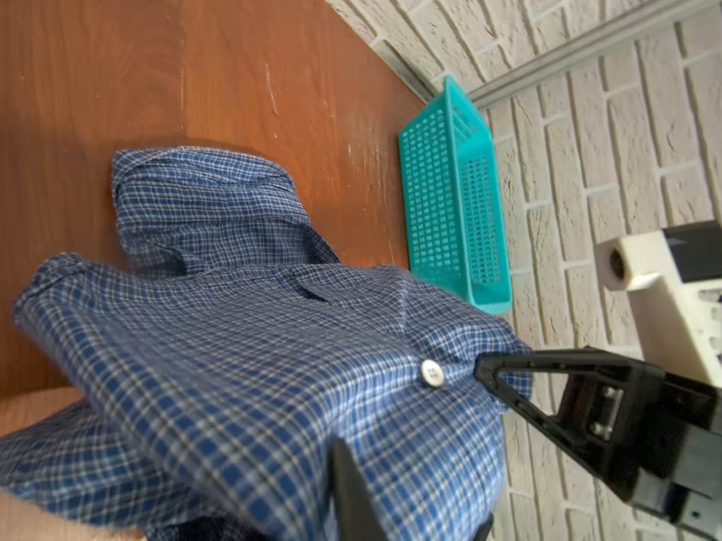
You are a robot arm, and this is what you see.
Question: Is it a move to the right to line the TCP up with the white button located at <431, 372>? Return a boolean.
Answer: true

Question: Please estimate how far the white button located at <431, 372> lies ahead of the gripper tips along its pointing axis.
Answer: 5.1 centimetres

